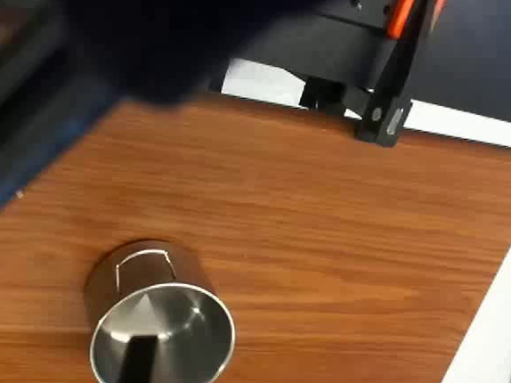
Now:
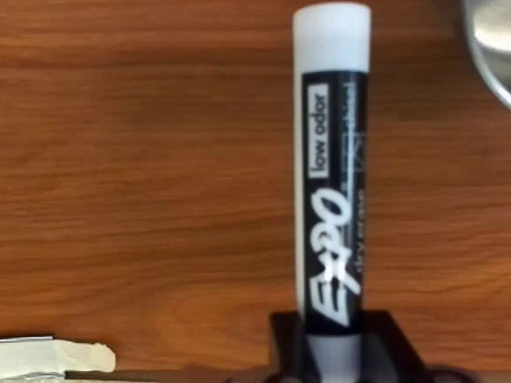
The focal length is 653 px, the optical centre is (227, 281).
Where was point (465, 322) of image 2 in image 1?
out of view
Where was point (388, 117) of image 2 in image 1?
[70, 362]
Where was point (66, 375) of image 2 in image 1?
out of view
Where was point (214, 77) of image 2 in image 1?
out of view
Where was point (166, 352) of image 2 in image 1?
out of view
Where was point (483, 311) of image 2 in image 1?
out of view
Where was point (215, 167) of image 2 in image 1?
out of view
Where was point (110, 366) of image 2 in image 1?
out of view
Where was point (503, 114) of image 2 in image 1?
hidden
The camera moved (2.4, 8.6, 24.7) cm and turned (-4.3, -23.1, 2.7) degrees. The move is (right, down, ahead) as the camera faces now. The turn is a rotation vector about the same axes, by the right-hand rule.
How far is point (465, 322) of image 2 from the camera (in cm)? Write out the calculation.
Match in image 1: out of view, so can't triangulate
Depth by eye ≈ 30.6 cm
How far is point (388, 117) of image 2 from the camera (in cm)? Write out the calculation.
Match in image 1: (70, 362)
Lens distortion: small
Corrected for the turn = (70, 362) rotated by (4.3, 23.1, -2.7) degrees = (340, 312)
Parallax in y = 312 - 117 = 195 px
Pixels from centre = 312 - 281 = 31 px
Depth = (focal length × move down - pixels from centre × move ahead) / parallax = (653 × 8.6 - 31 × 24.7) / 195 = (5615.8 - 765.7) / 195 = 4850.1 / 195 = 24.9 cm
